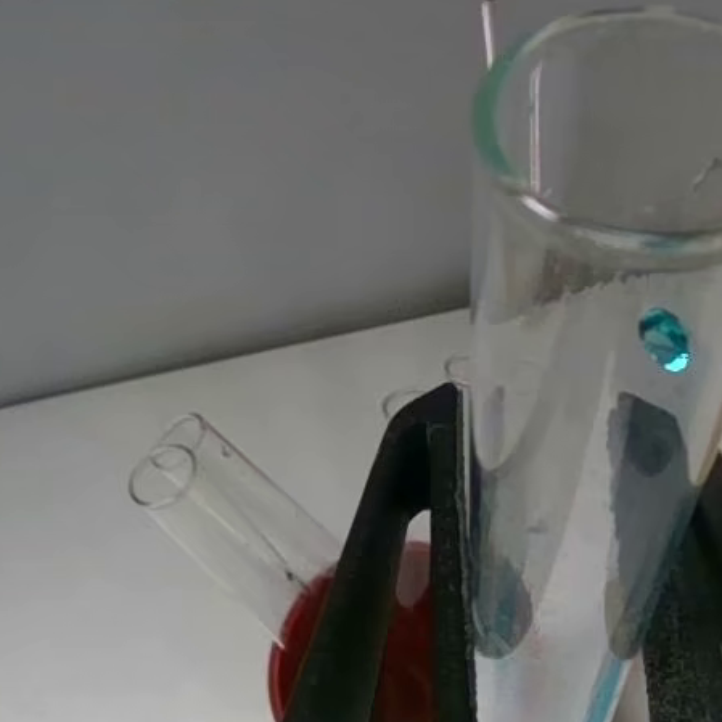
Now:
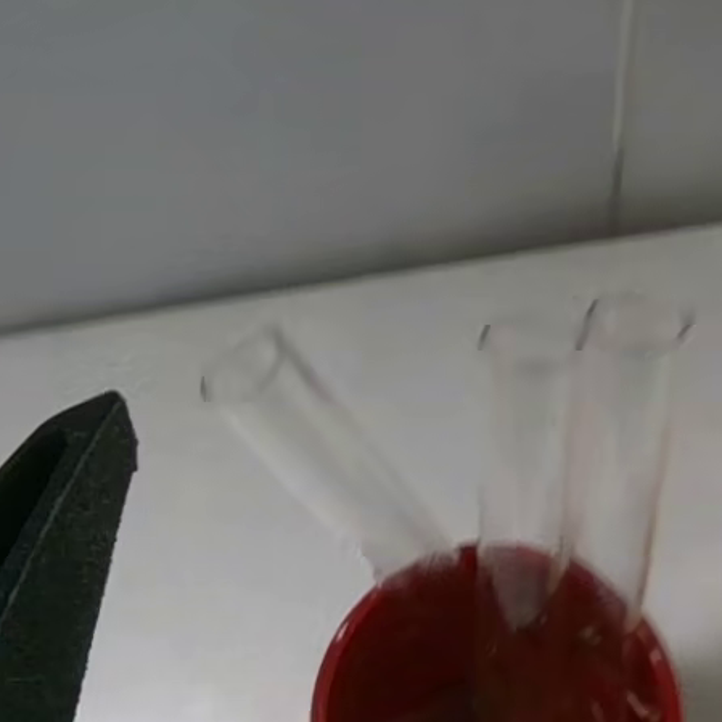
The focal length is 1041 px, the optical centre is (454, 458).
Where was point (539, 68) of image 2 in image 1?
[430, 170]
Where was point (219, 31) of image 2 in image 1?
[175, 162]
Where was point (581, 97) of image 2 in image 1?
[467, 189]
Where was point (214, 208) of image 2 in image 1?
[182, 292]
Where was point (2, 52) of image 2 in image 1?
[9, 189]
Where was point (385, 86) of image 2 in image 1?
[309, 192]
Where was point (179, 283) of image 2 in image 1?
[157, 353]
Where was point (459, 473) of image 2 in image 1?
hidden
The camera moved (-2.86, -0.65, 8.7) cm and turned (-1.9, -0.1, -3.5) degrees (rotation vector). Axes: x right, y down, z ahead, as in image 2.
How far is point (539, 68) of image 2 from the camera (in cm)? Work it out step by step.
In image 1: (430, 170)
Lens distortion: small
With the camera's turn undone = (430, 170) rotated by (1.9, 0.1, 3.5) degrees = (450, 132)
Disparity in x = 450 − 539 = -89 px
Pixels from centre = 450 − 454 = -4 px
Depth = (focal length × move right − pixels from centre × move ahead) ÷ disparity = (1041 × (-2.86) − (-4) × 8.7) ÷ (-89) = (-2977.26 − (-34.8)) ÷ (-89) = -2942.46 ÷ (-89) = 33.1 cm
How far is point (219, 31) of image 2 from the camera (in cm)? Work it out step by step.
In image 1: (175, 162)
Lens distortion: small
With the camera's turn undone = (175, 162) rotated by (1.9, 0.1, 3.5) degrees = (194, 108)
Disparity in y = 108 − 31 = 77 px
Pixels from centre = 108 − 458 = -350 px
Depth = (focal length × move down − pixels from centre × move ahead) ÷ disparity = (1041 × (-0.65) − (-350) × 8.7) ÷ 77 = (-676.65 − (-3045)) ÷ 77 = 2368.35 ÷ 77 = 30.8 cm
